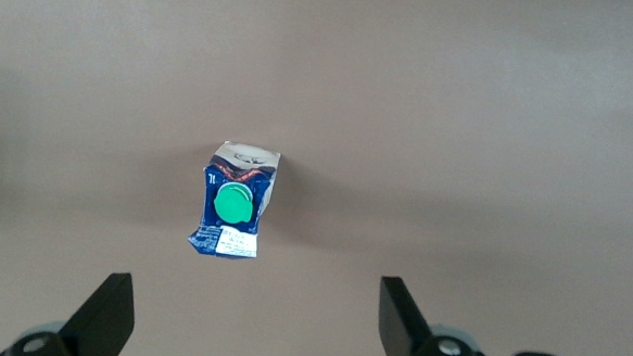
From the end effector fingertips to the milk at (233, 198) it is nineteen centimetres.
